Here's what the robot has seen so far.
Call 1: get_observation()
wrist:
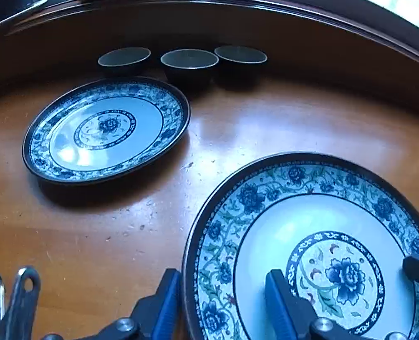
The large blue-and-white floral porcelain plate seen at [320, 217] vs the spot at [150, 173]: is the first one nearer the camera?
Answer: Yes
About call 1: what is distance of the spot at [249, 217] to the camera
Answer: I'd estimate 14.2 cm.
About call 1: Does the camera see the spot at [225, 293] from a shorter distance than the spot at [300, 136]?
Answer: Yes
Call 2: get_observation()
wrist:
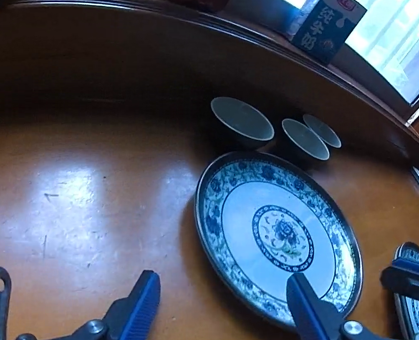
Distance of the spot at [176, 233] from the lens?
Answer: 14.7 cm.
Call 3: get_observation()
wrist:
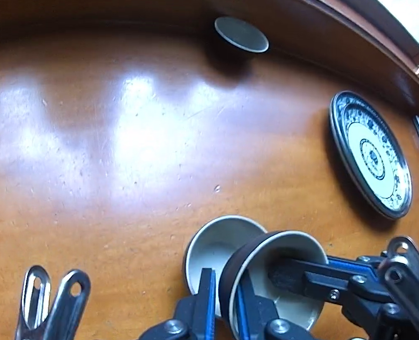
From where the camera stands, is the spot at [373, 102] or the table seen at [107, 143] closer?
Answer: the table seen at [107, 143]
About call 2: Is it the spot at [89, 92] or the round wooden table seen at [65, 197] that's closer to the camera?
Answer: The round wooden table seen at [65, 197] is the nearer one.
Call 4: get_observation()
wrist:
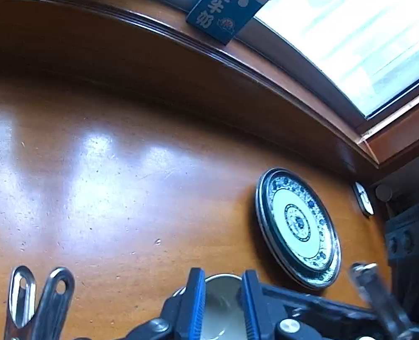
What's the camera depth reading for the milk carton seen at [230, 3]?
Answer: Somewhere near 27.0 cm.
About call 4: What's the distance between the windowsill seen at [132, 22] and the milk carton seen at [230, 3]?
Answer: Close to 12.3 cm.
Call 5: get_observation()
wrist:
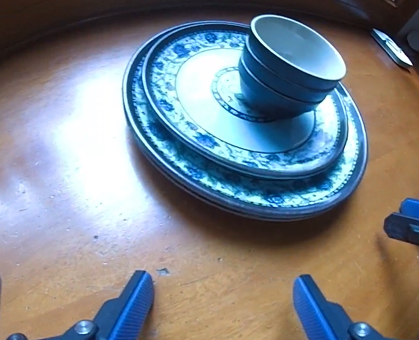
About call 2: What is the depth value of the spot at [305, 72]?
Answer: About 25.6 cm.
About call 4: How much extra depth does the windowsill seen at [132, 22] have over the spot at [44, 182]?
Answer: It's 5.1 cm farther away.
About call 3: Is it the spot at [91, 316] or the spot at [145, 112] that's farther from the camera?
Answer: The spot at [145, 112], it's more distant.
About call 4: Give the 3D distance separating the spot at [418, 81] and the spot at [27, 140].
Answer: My estimate is 83.2 cm.
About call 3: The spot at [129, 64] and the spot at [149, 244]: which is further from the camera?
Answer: The spot at [129, 64] is the farther one.
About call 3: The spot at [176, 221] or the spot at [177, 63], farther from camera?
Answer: The farther one is the spot at [177, 63].
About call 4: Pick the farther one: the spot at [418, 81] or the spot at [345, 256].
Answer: The spot at [418, 81] is the farther one.
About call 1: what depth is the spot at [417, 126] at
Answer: Estimated at 28.4 cm.
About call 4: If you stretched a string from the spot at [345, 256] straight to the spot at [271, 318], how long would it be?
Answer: roughly 43.6 cm
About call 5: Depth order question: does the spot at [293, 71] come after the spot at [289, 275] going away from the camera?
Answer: No
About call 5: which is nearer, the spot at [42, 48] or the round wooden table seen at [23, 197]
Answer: Should be the round wooden table seen at [23, 197].
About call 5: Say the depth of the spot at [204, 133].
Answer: Its depth is about 14.4 cm.
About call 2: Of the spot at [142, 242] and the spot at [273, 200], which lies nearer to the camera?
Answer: The spot at [142, 242], it seems.
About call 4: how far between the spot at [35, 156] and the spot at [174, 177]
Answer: Estimated: 14.2 cm.
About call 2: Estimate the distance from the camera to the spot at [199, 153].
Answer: Its depth is about 20.5 cm.
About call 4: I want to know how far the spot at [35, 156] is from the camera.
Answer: Maybe 18.1 cm.
